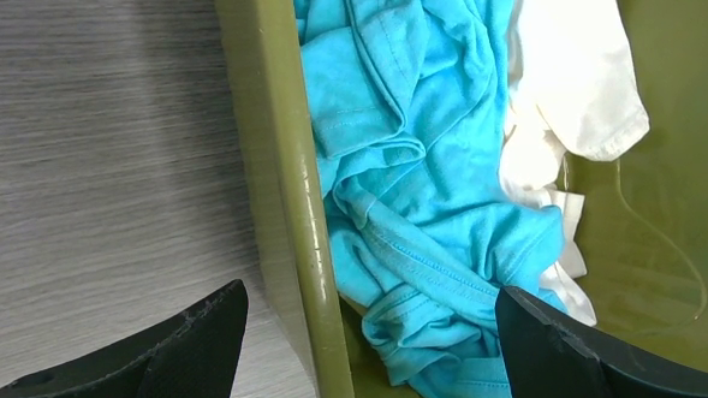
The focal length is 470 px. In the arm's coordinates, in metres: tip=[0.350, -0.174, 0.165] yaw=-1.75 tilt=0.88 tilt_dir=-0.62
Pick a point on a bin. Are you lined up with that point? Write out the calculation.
Bin: at (674, 231)
Where the gripper would land if it went straight down: (262, 240)
Offset right in the picture ≈ 0.237 m
Offset up in the picture ≈ 0.003 m
Picture right, in the arm's axes = (cos(yaw), sin(yaw)) = (cos(-1.75), sin(-1.75)) = (-0.178, -0.984)
Picture up, in the arm's axes = (-sin(yaw), cos(yaw)) = (0.984, -0.178)
Move = offset right · picture right + offset up · picture up = 0.237 · (-0.178, -0.984) + 0.003 · (0.984, -0.178) = (-0.039, -0.234) m
New position = tip + move = (0.350, -0.174) + (-0.039, -0.234) = (0.311, -0.408) m
Length of the move = √((-0.039)² + (-0.234)²) = 0.237 m
Lined up (within 0.02 m)? 0.237 ≥ 0.02, so no
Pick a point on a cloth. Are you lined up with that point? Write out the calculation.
Cloth: at (402, 21)
Where the gripper would land if it went straight down: (262, 240)
Offset right in the picture ≈ 0.054 m
Offset up in the picture ≈ 0.112 m
Picture right, in the arm's axes = (cos(yaw), sin(yaw)) = (cos(-1.75), sin(-1.75)) = (-0.178, -0.984)
Picture up, in the arm's axes = (-sin(yaw), cos(yaw)) = (0.984, -0.178)
Move = offset right · picture right + offset up · picture up = 0.054 · (-0.178, -0.984) + 0.112 · (0.984, -0.178) = (0.101, -0.073) m
New position = tip + move = (0.350, -0.174) + (0.101, -0.073) = (0.451, -0.247) m
Length of the move = √(0.101² + (-0.073)²) = 0.125 m
Lined up (within 0.02 m)? 0.125 ≥ 0.02, so no
